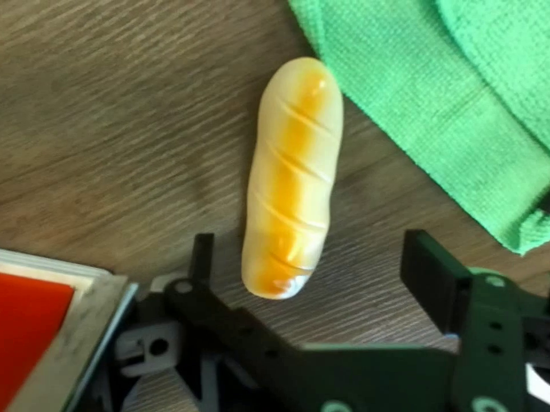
<question>Estimate how far from the lens pixel (171, 286) is.</question>
<answer>115 mm</answer>
<question>Estimate how far from the lens pixel (205, 325) is.</question>
<answer>93 mm</answer>
<question>Estimate how far from the lens pixel (503, 155) is.</question>
<answer>177 mm</answer>
<question>Estimate how far from the lens pixel (286, 242) is.</question>
<answer>168 mm</answer>
<question>Estimate how far from the lens pixel (374, 310) is.</question>
<answer>219 mm</answer>
<question>Estimate how far from the lens pixel (303, 106) is.</question>
<answer>147 mm</answer>
